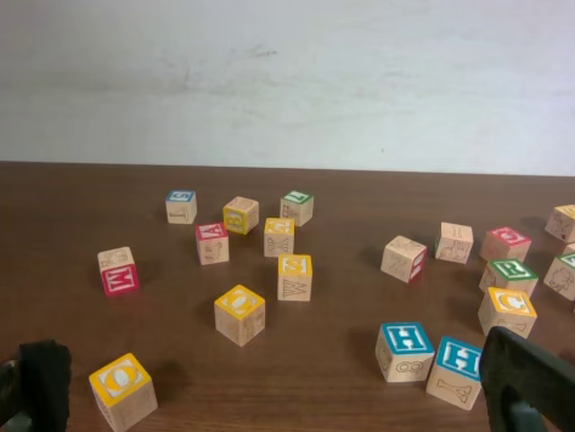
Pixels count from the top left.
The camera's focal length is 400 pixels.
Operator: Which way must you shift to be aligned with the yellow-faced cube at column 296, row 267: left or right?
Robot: right
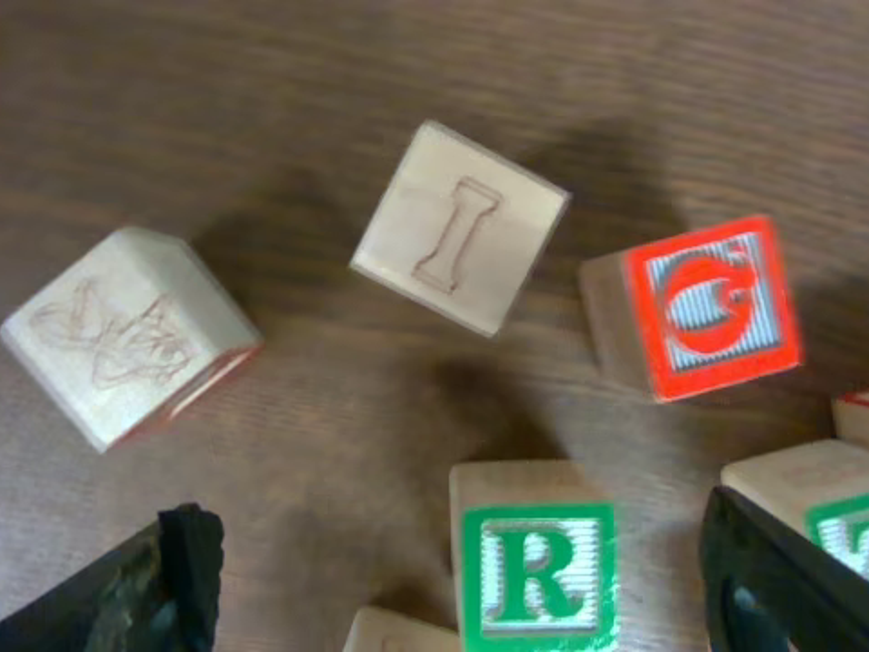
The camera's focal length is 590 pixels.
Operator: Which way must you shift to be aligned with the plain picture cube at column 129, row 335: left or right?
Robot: left
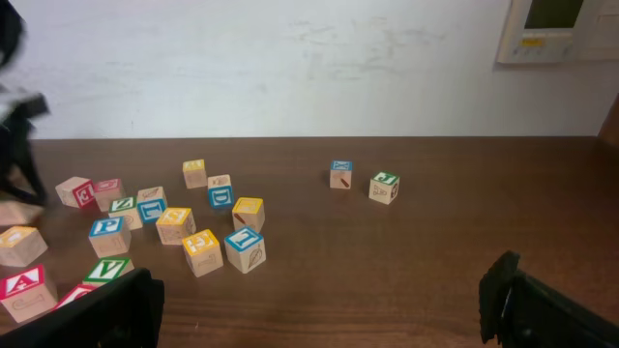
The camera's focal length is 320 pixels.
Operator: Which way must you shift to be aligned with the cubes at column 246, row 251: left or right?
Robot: left
